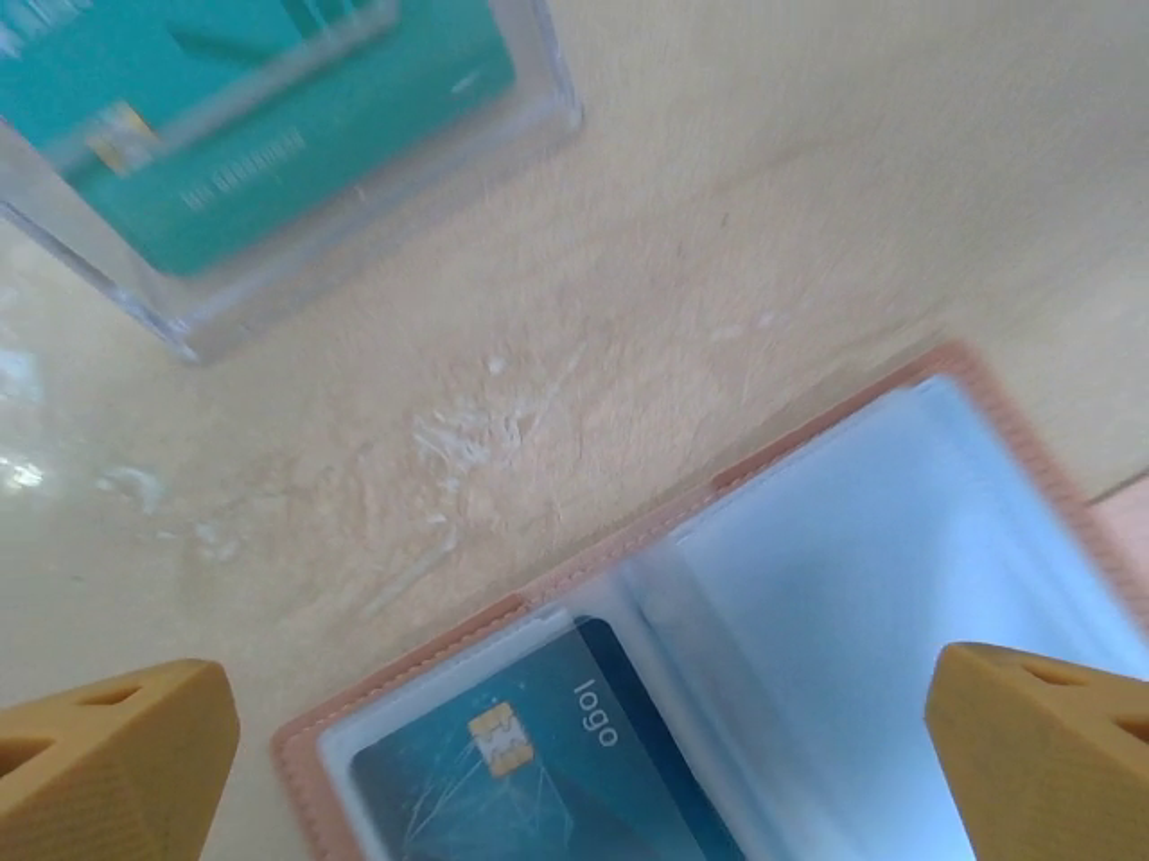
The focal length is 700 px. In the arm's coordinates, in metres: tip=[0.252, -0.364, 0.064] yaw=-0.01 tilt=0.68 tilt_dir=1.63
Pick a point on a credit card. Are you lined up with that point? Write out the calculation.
Credit card: pixel (552, 761)
Going straight down, the gripper lands at: (583, 657)
Offset right in the picture: about -0.005 m
Offset up in the picture: about -0.018 m
Picture right, in the arm's axes = (cos(yaw), sin(yaw)) = (cos(-0.01), sin(-0.01)) = (1.000, -0.010)
Picture up, in the arm's axes = (-sin(yaw), cos(yaw)) = (0.010, 1.000)
Move = offset right * picture right + offset up * picture up = -0.005 * (1.000, -0.010) + (-0.018) * (0.010, 1.000) = (-0.005, -0.018) m
New position = tip + move = (0.252, -0.364) + (-0.005, -0.018) = (0.247, -0.382) m
Distance to move = sqrt((-0.005)^2 + (-0.018)^2) = 0.019 m
Lined up (within 0.02 m)? 0.019 < 0.02, so yes
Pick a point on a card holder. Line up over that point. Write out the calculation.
Card holder: pixel (776, 610)
Going straight down, the gripper lands at: (583, 657)
Offset right in the picture: about 0.036 m
Offset up in the picture: about 0.008 m
Picture right, in the arm's axes = (cos(yaw), sin(yaw)) = (cos(-0.01), sin(-0.01)) = (1.000, -0.010)
Picture up, in the arm's axes = (-sin(yaw), cos(yaw)) = (0.010, 1.000)
Move = offset right * picture right + offset up * picture up = 0.036 * (1.000, -0.010) + 0.008 * (0.010, 1.000) = (0.036, 0.008) m
New position = tip + move = (0.252, -0.364) + (0.036, 0.008) = (0.288, -0.356) m
Distance to move = sqrt(0.036^2 + 0.008^2) = 0.037 m
Lined up to begin with (within 0.02 m)? 0.037 >= 0.02, so no
